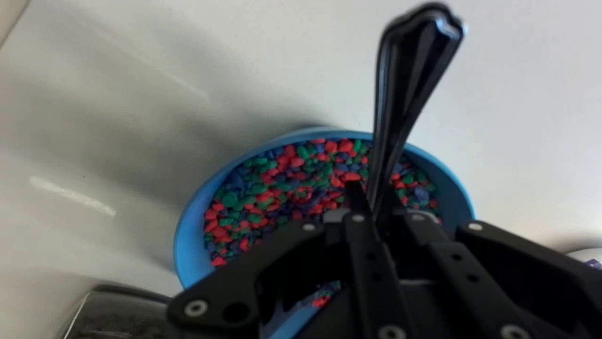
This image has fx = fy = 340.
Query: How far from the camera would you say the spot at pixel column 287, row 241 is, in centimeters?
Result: around 11.1 centimetres
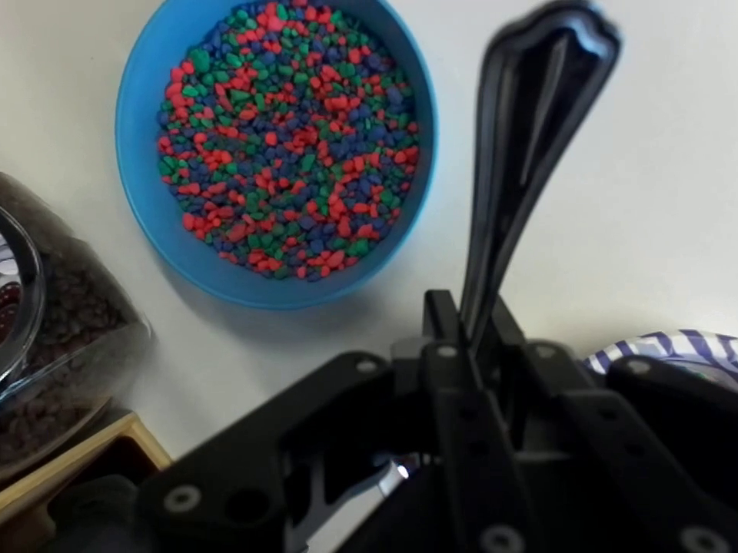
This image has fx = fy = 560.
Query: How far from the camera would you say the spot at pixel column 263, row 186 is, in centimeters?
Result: around 32.5 centimetres
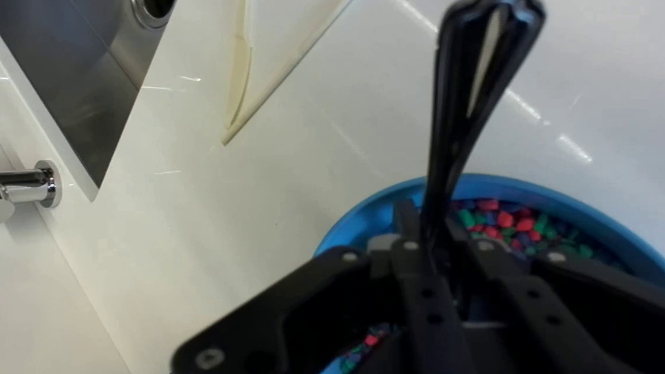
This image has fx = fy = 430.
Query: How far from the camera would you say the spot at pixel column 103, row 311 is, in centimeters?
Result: around 46.0 centimetres
